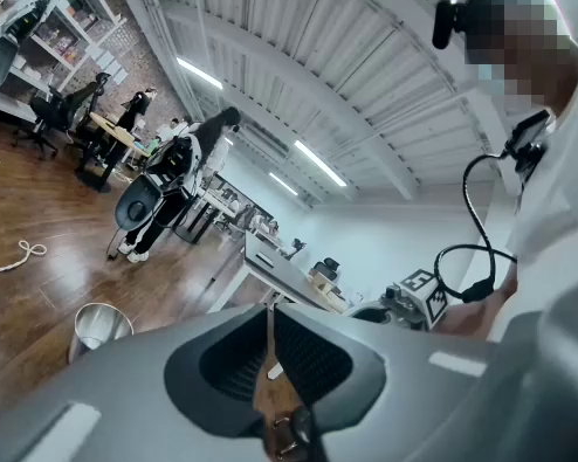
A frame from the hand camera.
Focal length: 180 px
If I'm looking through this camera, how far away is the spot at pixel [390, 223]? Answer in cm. Close to 261.5 centimeters.
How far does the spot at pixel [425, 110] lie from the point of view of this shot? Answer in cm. Depth: 140.5 centimeters.
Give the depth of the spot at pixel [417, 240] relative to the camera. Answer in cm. 207.0 centimeters.
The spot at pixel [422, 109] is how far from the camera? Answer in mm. The spot at pixel [422, 109] sits about 1414 millimeters away.
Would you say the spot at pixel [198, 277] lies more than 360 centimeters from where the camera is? No
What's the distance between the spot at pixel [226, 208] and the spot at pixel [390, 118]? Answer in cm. Around 235.8 centimeters.
